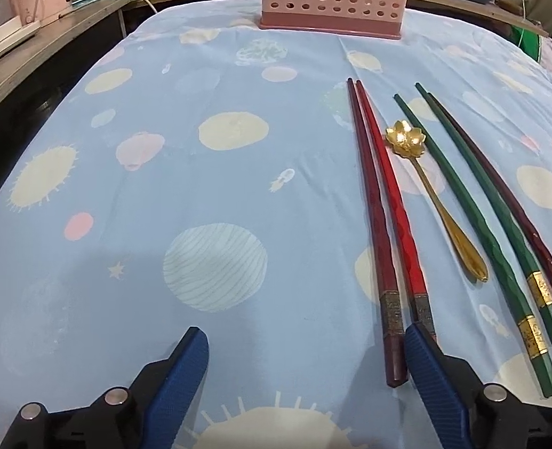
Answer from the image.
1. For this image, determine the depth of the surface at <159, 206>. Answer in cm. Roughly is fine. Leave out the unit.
17
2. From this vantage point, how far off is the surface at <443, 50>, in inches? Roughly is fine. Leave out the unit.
13
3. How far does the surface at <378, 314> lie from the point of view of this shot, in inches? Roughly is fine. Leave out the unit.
5
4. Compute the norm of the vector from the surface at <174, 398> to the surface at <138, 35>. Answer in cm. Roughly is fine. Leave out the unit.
45
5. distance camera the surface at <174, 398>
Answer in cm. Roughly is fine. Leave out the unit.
8
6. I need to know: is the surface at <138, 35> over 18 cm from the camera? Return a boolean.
True
